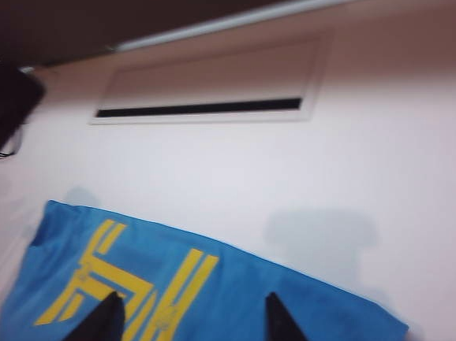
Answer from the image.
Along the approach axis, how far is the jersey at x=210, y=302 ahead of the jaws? 138 mm
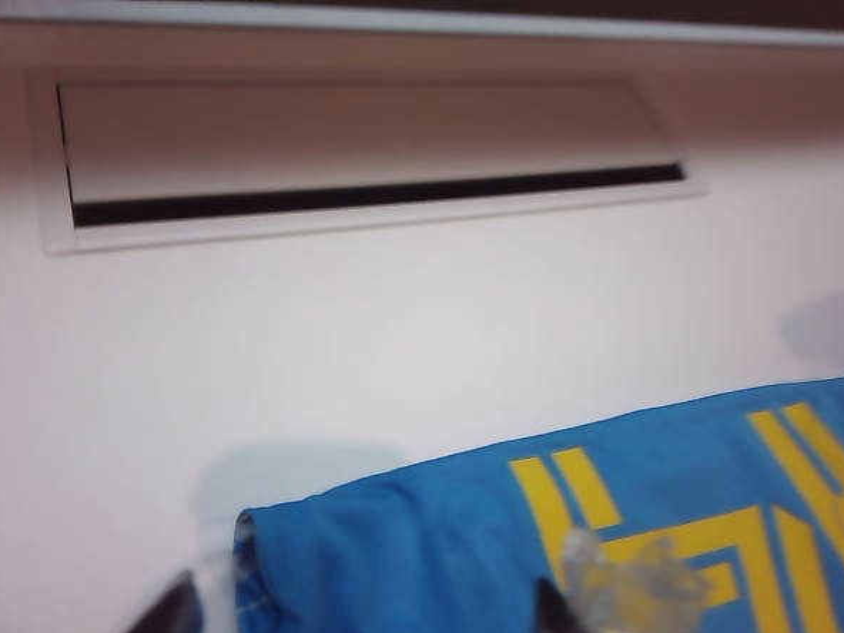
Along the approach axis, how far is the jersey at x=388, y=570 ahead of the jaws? 109 mm
